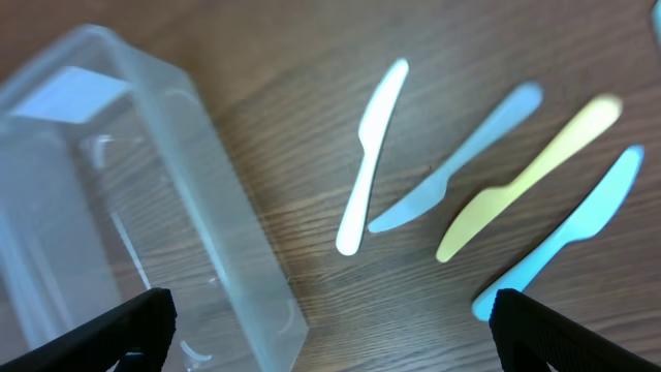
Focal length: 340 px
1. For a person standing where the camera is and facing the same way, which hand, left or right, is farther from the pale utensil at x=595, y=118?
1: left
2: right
1
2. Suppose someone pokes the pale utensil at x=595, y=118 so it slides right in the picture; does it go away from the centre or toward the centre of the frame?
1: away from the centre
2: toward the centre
1
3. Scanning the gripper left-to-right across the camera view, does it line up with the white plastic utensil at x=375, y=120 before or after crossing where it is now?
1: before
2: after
2
